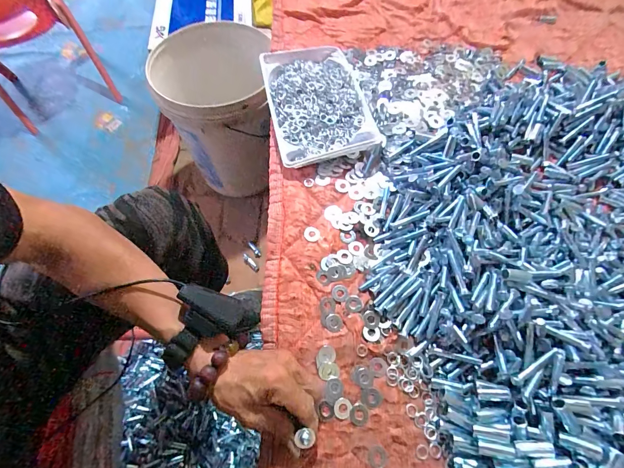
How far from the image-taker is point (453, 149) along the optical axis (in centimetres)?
45.5

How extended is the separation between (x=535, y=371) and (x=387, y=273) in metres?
0.184

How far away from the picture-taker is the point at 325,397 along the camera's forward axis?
1.245 feet

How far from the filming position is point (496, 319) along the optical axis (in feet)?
1.172

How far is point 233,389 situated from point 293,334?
9.8 centimetres

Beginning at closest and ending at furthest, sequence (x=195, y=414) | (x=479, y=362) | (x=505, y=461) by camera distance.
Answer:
(x=505, y=461)
(x=479, y=362)
(x=195, y=414)

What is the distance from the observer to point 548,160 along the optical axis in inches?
19.85

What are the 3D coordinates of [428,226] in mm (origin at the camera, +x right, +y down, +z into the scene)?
(156, -10, 434)

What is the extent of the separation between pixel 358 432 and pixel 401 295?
16.3cm

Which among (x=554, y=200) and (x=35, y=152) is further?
(x=35, y=152)

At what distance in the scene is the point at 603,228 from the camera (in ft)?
1.468

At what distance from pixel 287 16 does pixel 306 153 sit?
0.306 m

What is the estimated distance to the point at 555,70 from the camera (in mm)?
574

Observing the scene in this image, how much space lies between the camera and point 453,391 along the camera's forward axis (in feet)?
1.199

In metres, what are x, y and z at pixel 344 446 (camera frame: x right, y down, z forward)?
(0.036, 0.236, 0.360)

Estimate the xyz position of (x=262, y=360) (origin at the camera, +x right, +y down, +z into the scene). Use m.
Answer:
(-0.052, 0.133, 0.342)

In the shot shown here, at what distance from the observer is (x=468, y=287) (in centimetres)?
38.6

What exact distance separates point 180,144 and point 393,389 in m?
0.953

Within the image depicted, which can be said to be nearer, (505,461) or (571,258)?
(505,461)

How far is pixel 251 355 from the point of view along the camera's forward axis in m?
0.352

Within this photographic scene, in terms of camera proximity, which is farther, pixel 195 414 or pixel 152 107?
pixel 152 107

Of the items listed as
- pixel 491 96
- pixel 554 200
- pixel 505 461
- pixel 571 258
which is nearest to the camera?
pixel 505 461

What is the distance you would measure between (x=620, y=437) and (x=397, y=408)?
0.207 meters
